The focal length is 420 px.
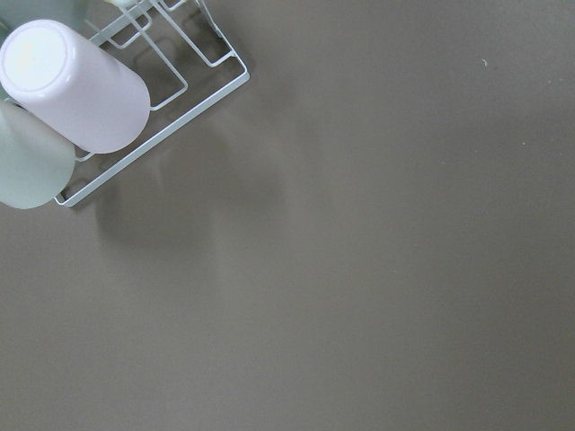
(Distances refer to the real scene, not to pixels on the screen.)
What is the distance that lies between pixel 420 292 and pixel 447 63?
219 millimetres

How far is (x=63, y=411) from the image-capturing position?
0.397m

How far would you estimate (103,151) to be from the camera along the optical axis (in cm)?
33.0

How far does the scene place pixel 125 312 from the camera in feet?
1.322

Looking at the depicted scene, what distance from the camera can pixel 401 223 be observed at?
386 mm

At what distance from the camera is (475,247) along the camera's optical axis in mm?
377

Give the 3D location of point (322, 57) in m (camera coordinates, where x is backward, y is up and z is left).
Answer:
(-0.414, 0.159, -0.035)

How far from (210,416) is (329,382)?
113mm

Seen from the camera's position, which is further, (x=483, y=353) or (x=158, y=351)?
(x=158, y=351)

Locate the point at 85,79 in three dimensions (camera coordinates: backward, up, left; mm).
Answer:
(-274, 91, 133)

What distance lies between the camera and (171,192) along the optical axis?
0.413 metres

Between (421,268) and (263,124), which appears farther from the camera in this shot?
(263,124)

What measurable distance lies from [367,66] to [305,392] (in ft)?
1.027

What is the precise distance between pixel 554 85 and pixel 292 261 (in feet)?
0.966

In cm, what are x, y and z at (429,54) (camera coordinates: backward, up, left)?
(-40.3, 15.8, -13.7)

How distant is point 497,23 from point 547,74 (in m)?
0.068

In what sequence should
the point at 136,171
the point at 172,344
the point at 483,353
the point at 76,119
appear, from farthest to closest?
1. the point at 136,171
2. the point at 172,344
3. the point at 483,353
4. the point at 76,119

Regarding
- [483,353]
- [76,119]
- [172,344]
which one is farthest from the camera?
[172,344]

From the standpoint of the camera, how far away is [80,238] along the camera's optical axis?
417mm

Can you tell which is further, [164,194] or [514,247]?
[164,194]

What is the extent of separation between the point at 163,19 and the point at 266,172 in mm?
198

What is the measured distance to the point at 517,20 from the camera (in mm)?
398

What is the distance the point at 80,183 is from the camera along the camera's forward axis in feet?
1.388
